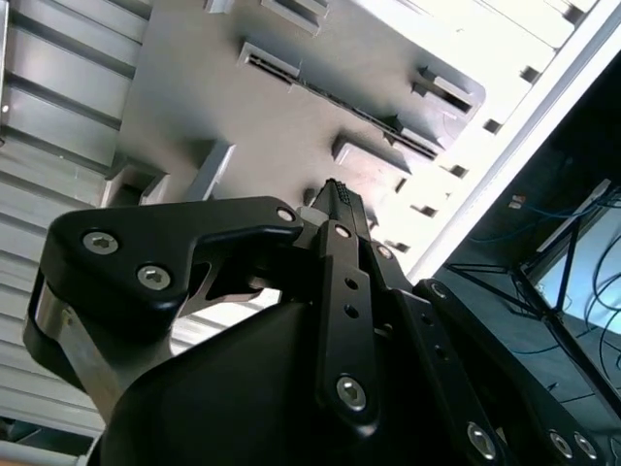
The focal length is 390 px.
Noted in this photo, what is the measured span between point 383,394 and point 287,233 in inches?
2.04

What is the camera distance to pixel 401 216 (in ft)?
1.017

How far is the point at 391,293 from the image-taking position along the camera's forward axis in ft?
0.342

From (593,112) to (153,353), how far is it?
4.521 ft

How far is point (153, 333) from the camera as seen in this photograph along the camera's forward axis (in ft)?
0.244

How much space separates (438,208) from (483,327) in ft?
0.698

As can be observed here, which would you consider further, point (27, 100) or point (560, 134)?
point (560, 134)

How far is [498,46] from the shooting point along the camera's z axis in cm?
24.9

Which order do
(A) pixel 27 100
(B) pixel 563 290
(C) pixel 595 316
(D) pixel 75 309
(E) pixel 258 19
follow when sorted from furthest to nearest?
(C) pixel 595 316 > (B) pixel 563 290 > (A) pixel 27 100 > (E) pixel 258 19 > (D) pixel 75 309

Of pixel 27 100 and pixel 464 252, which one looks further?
pixel 464 252

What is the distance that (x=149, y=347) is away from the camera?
75 millimetres

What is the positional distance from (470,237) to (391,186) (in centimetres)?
115.4

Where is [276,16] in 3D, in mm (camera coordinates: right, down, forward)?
(-20, -131, 233)

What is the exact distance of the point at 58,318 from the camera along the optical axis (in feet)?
0.260

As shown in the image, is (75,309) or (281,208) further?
(281,208)

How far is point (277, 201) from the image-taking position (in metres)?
0.123

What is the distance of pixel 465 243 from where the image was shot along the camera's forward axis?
1339mm

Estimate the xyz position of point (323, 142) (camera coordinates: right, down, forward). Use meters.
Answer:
(0.010, -0.063, 0.275)

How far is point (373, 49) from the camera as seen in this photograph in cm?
24.4

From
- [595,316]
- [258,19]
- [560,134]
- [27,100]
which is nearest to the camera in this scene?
[258,19]

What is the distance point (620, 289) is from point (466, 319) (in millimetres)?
1549

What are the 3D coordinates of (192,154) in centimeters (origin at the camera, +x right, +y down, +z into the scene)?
(-8.5, -5.5, 28.0)
